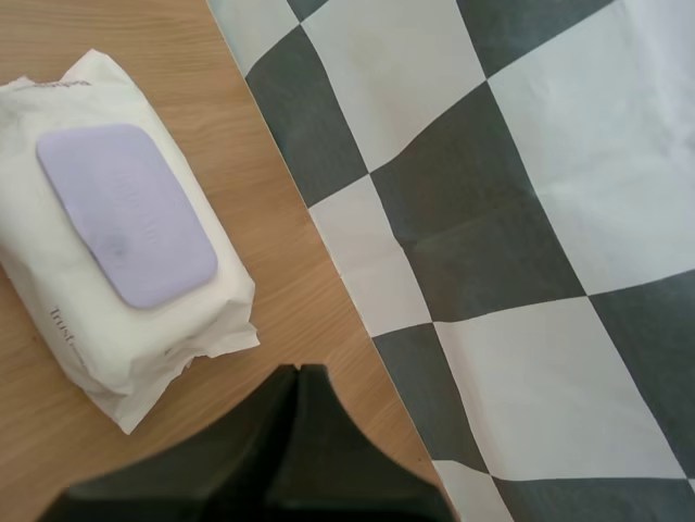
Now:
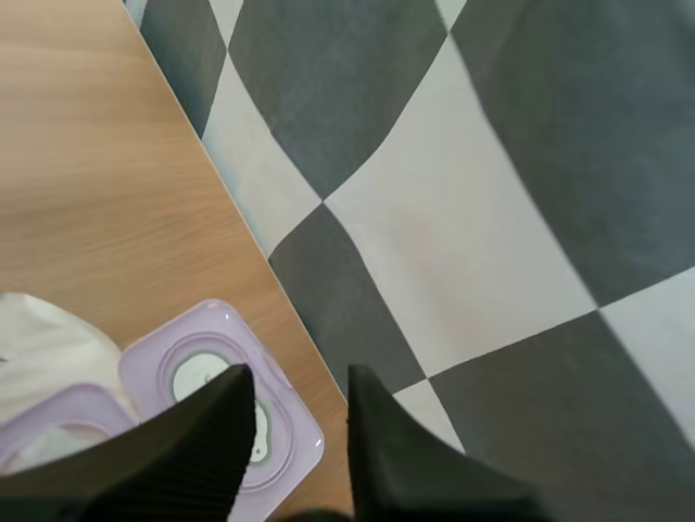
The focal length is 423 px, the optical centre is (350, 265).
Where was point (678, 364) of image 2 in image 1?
[521, 114]
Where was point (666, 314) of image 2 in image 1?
[519, 81]
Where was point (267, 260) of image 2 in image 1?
[245, 77]
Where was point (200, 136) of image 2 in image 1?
out of view
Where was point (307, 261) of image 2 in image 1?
[282, 80]
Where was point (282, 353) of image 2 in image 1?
[256, 153]
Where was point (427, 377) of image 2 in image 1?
[368, 172]
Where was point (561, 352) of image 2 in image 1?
[461, 122]
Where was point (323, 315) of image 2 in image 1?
[290, 128]
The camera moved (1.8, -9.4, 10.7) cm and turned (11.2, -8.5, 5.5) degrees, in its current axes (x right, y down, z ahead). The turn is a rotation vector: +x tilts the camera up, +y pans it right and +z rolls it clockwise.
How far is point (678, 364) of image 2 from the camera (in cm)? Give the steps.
Match in image 1: (521, 114)
Lens distortion: small
With the camera's turn undone = (521, 114) rotated by (-11.2, 8.5, -5.5) degrees = (575, 176)
Parallax in y = 176 - 364 = -188 px
Pixels from centre = 176 - 265 = -89 px
Depth = (focal length * move down - pixels from centre * move ahead) / parallax = (423 * (-9.4) - (-89) * 10.7) / (-188) = (-3976.2 - (-952.3)) / (-188) = -3023.9 / (-188) = 16.1 cm
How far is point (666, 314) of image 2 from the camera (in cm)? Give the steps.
Match in image 1: (519, 81)
Lens distortion: small
With the camera's turn undone = (519, 81) rotated by (-11.2, 8.5, -5.5) degrees = (567, 146)
Parallax in y = 146 - 314 = -168 px
Pixels from centre = 146 - 265 = -119 px
Depth = (focal length * move down - pixels from centre * move ahead) / parallax = (423 * (-9.4) - (-119) * 10.7) / (-168) = (-3976.2 - (-1273.3)) / (-168) = -2702.9 / (-168) = 16.1 cm
